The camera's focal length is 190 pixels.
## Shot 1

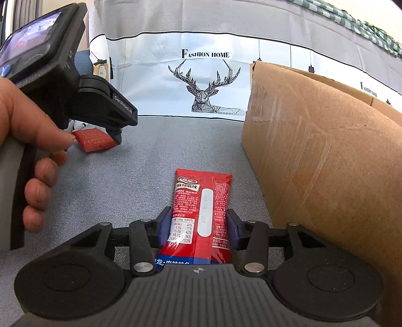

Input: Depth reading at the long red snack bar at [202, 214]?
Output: around 13.6 centimetres
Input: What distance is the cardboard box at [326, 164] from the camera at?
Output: around 9.7 centimetres
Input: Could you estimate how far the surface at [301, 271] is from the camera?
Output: around 5.1 centimetres
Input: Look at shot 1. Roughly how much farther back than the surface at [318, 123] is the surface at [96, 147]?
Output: around 14.1 centimetres
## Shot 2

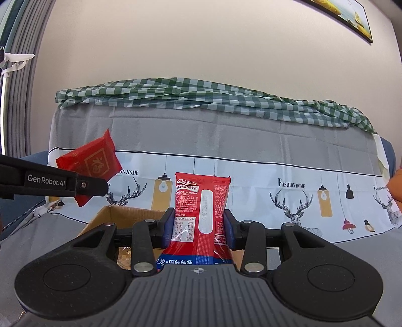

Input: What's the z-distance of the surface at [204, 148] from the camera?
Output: around 65.8 centimetres
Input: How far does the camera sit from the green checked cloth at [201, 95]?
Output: around 66.0 centimetres
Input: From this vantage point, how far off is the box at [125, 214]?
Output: around 38.6 centimetres
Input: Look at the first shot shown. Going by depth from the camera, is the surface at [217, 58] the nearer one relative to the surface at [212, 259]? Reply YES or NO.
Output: NO
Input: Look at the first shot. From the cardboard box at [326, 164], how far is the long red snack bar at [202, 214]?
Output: around 9.3 centimetres
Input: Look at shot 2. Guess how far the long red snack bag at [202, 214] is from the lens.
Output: around 13.3 centimetres
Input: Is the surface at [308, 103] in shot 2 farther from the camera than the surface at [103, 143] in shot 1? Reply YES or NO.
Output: YES
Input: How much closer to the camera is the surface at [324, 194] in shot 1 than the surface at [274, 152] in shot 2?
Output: 57.1 centimetres
